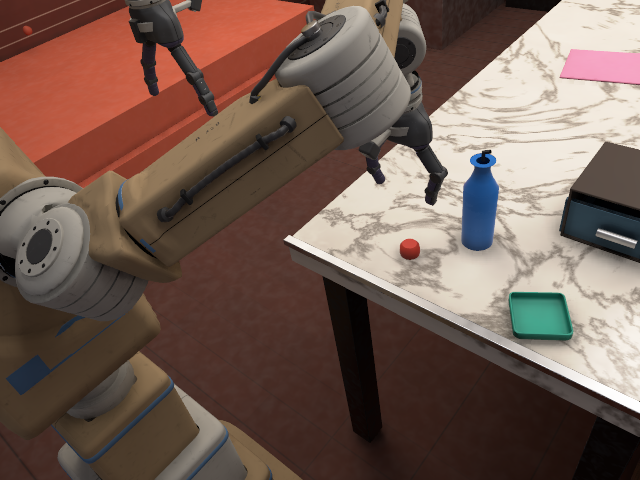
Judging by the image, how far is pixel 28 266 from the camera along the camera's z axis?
45.8 centimetres

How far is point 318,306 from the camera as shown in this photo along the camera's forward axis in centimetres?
216.6

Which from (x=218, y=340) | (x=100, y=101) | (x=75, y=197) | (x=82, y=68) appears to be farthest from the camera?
(x=82, y=68)

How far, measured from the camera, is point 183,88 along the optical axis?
251.7 cm

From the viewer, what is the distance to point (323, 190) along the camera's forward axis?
2.739 m

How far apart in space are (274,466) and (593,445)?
0.856 meters

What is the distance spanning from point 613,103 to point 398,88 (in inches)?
44.95

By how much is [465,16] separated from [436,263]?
337.3 cm

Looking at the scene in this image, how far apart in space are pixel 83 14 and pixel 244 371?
2596 millimetres

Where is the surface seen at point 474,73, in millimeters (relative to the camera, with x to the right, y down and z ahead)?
(996, -1073, 3436)

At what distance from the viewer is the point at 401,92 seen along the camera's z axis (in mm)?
437

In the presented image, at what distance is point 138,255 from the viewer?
1.468 feet

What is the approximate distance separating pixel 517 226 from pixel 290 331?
1.214 meters

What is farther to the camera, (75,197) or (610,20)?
(610,20)

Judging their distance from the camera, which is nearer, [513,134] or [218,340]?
[513,134]

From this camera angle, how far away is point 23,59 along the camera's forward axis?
2.998 meters

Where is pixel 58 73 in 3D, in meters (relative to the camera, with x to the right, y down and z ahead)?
(-1.357, -0.864, 2.767)

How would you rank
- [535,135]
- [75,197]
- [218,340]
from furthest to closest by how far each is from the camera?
[218,340] > [535,135] > [75,197]

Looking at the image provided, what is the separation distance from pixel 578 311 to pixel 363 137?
0.633m

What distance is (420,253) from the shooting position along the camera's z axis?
1.041 m

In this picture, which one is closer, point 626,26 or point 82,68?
point 626,26

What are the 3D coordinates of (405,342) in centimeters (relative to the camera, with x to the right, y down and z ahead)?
(31.7, 38.0, 197.7)

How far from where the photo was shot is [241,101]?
0.465 m
